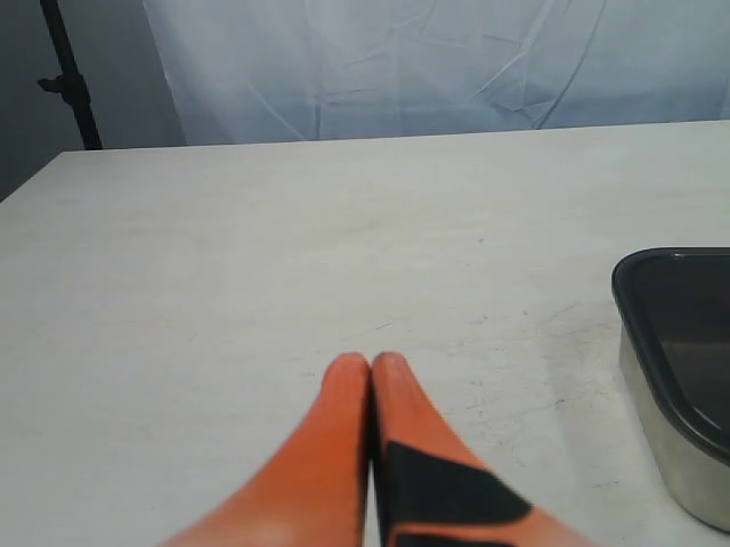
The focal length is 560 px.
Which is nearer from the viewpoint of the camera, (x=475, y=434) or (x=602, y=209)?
(x=475, y=434)

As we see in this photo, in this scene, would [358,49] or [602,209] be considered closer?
[602,209]

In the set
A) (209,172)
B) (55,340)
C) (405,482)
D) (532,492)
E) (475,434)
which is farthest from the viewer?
(209,172)

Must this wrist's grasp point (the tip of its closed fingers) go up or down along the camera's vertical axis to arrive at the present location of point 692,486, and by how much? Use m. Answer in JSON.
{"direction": "down", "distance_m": 0.076}

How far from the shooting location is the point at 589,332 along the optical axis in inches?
14.99

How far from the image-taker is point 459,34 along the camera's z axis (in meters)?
0.67

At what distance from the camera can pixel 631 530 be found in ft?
0.89

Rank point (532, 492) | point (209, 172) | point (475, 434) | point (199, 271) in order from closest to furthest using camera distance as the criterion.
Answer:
point (532, 492) → point (475, 434) → point (199, 271) → point (209, 172)

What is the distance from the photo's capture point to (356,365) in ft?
0.35

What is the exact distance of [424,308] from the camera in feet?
1.35

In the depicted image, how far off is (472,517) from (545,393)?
0.30 m

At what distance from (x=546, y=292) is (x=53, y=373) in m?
0.35

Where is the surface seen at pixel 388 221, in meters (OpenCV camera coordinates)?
(0.023, -0.025, 0.515)

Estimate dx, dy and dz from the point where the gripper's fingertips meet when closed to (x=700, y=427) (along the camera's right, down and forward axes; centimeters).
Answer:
(13.8, 4.3, 11.6)

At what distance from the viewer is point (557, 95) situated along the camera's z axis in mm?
700

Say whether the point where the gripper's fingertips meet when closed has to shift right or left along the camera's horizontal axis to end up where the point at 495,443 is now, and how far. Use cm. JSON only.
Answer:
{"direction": "right", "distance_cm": 7.2}

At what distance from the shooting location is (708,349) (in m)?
0.27

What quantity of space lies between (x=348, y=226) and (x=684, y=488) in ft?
1.07

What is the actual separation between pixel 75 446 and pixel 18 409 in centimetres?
5.6

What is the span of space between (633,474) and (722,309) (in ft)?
0.32

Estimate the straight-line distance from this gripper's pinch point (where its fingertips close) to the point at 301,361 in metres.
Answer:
0.26

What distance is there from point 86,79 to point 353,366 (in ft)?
2.49

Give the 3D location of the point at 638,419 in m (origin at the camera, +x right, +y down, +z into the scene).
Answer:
(0.155, 0.097, 0.319)

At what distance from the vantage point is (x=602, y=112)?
0.71 m

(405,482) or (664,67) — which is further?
(664,67)

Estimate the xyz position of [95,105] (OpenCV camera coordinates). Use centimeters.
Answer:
(-35.8, -19.1, 75.6)

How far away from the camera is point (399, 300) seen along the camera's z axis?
42.2 cm
